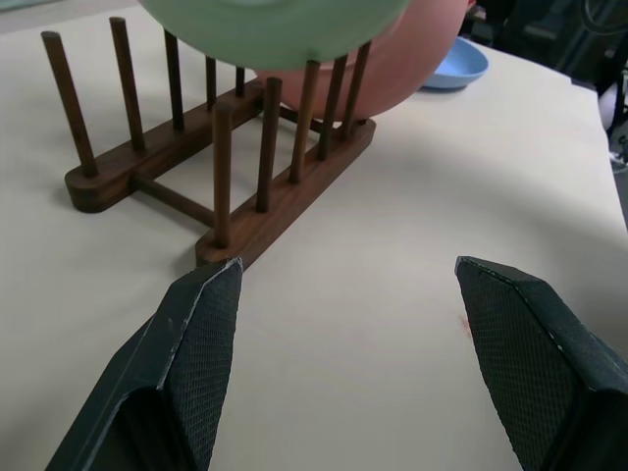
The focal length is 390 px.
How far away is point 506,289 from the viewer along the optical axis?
0.254 ft

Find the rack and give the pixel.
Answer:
[196, 177]

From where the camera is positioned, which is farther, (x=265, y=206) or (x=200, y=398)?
(x=265, y=206)

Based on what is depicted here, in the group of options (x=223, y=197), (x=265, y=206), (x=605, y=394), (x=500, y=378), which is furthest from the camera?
(x=265, y=206)

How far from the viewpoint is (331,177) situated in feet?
0.877

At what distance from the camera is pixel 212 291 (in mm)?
80

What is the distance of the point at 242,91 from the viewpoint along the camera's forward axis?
1.007ft

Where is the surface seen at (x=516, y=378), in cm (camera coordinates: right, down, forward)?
(3.9, 2.7, 7.4)

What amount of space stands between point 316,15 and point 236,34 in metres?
0.042

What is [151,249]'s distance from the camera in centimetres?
20.2

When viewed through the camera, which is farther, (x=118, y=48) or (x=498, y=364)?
(x=118, y=48)

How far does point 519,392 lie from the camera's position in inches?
2.87

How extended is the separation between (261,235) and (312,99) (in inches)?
3.05

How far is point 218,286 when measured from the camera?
0.084m

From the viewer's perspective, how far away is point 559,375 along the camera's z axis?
0.062 m

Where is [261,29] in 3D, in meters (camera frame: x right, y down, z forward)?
(-0.026, -0.103, 0.188)

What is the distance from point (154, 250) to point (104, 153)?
77 mm

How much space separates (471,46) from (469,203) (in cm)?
34.8
